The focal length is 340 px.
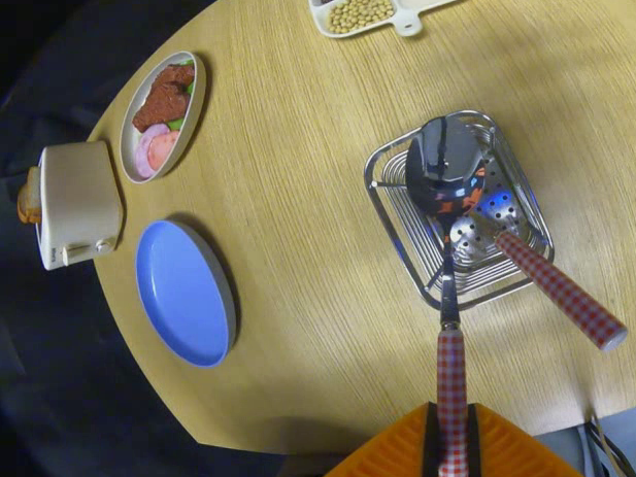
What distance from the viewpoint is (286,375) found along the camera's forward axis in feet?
1.22

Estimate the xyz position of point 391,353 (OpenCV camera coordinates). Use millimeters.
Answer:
(63, 123, 293)

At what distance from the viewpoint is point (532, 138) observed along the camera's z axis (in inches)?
7.94

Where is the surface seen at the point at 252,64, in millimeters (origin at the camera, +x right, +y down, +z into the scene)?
(-97, -220, 333)

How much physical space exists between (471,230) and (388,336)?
5.51 inches

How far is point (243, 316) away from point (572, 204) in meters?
0.35

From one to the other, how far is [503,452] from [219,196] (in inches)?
14.36

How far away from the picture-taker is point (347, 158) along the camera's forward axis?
0.28 m

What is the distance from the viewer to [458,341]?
0.12m

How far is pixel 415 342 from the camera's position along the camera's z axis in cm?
27.8

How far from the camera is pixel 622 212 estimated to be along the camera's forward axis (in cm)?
17.2

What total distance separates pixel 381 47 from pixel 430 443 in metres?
0.32

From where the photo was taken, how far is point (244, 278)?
367 mm

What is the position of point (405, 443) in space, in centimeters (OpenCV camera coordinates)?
(2.3, 8.1, 9.4)

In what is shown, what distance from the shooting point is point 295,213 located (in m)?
0.32

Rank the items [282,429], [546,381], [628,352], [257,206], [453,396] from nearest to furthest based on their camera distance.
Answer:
[453,396]
[628,352]
[546,381]
[257,206]
[282,429]

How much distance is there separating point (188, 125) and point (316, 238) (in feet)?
0.75

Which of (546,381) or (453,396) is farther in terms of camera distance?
(546,381)

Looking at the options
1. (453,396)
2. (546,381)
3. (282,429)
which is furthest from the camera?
(282,429)

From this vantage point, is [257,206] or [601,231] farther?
[257,206]

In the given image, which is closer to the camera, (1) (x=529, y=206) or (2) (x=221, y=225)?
(1) (x=529, y=206)

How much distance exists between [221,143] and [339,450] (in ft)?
1.49

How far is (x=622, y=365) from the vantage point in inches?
7.09
